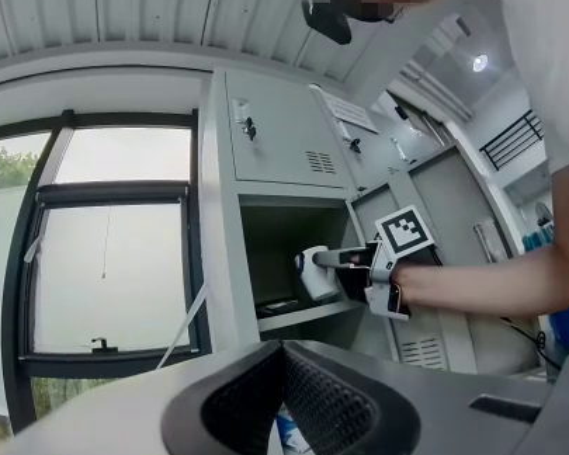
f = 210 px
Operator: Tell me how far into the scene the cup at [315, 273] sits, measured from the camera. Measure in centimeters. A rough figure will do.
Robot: 40 cm.
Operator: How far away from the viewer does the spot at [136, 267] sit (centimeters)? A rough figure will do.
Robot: 85 cm.
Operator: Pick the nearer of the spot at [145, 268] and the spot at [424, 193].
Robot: The spot at [424, 193].
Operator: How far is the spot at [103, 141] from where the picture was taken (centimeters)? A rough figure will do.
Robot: 108 cm.
